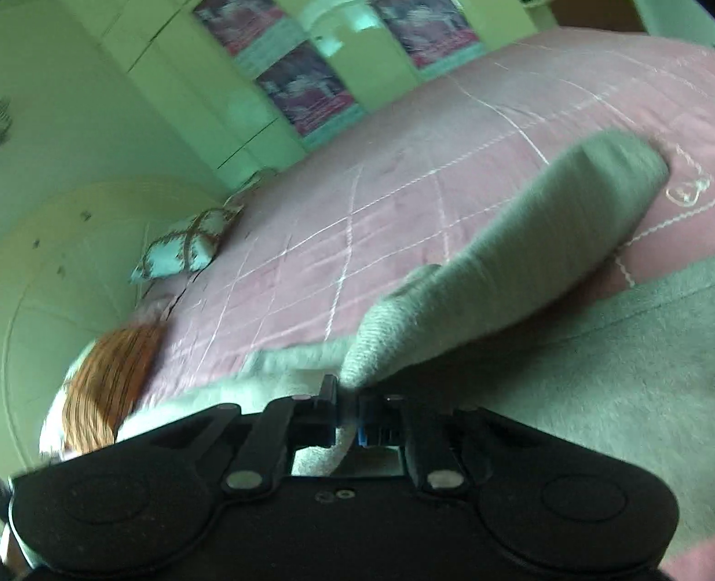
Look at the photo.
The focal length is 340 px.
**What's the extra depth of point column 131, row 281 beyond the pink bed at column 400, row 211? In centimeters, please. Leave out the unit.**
57.8

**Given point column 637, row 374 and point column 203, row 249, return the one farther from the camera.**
point column 203, row 249

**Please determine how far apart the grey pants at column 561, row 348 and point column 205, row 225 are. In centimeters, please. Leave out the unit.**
114.1

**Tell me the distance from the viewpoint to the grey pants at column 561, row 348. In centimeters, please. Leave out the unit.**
18.2

